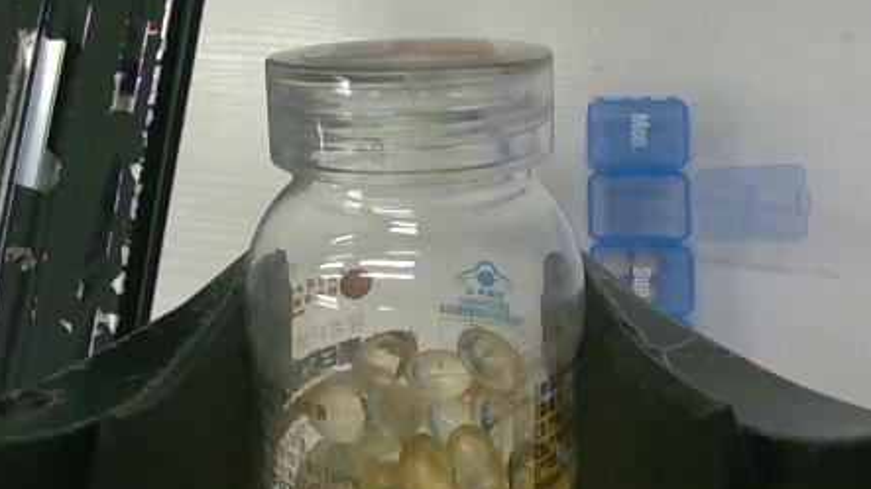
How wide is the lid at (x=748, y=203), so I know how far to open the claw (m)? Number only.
0.027
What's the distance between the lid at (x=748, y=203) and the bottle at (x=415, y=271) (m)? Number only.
0.224
